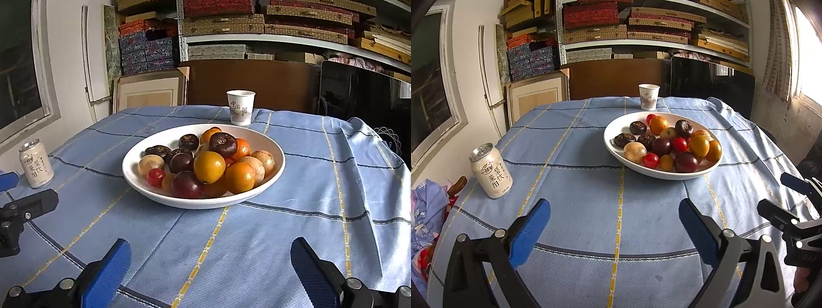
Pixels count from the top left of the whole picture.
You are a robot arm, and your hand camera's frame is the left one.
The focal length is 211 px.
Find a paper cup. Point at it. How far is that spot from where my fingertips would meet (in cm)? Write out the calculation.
Where the fingertips would meet: pixel (213, 240), depth ≈ 12.9 cm
Paper cup: pixel (240, 107), depth ≈ 50.3 cm
Ahead = object depth - fingertip depth = 50.3 - 12.9 = 37.4 cm
Right of the fingertips ≈ 7.0 cm
Down from the fingertips ≈ -22.4 cm
Total distance = sqrt(ahead^2 + right^2 + down^2) = sqrt(37.4^2 + 7.0^2 + (-22.4)^2) = 44.2 cm
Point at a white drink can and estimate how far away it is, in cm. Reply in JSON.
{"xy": [35, 168], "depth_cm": 31.2}
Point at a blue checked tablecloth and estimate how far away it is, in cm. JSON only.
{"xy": [279, 240], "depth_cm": 22.5}
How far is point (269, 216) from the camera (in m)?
0.256
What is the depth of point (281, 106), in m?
1.230
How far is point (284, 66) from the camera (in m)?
1.105
